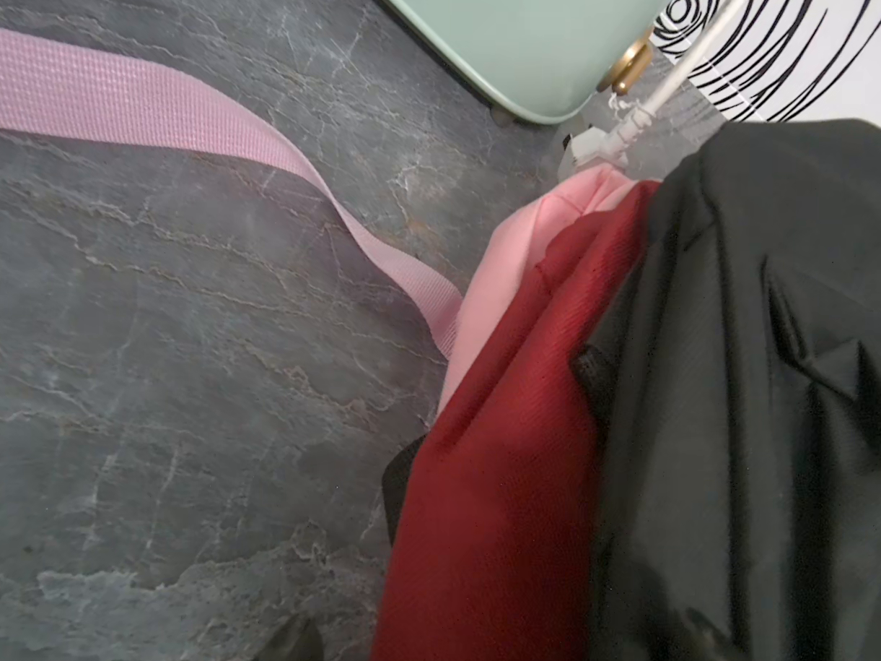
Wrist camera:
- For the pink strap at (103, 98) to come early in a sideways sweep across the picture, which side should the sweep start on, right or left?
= left
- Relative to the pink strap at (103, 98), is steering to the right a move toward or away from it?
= away from
